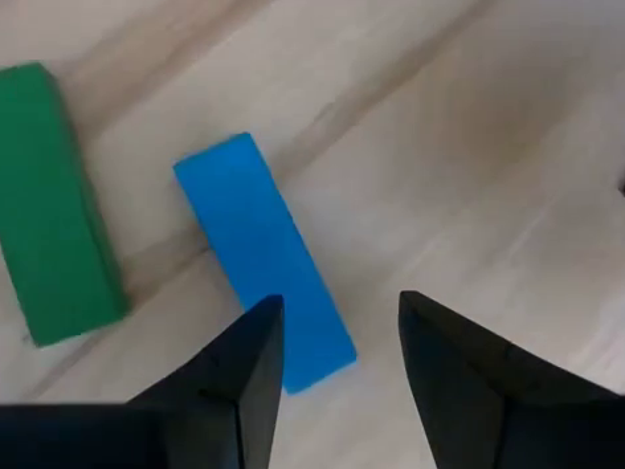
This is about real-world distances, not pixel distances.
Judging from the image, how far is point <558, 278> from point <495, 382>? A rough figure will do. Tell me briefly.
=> 12cm or so.
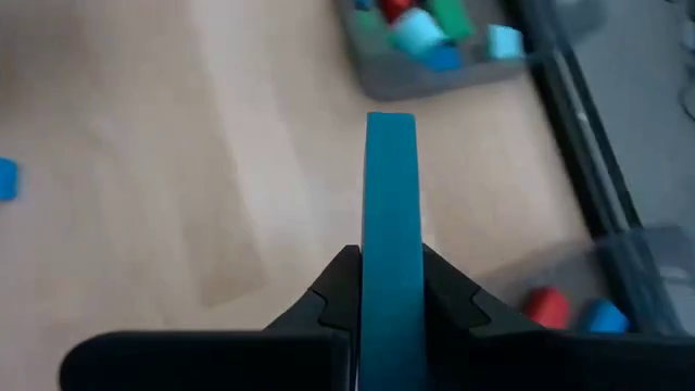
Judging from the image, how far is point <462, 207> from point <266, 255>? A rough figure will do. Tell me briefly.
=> 17cm or so.
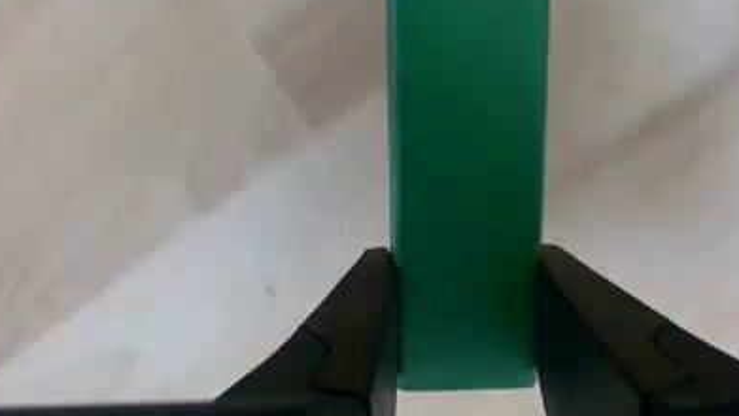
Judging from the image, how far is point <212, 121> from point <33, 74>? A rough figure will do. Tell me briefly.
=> 5cm or so.
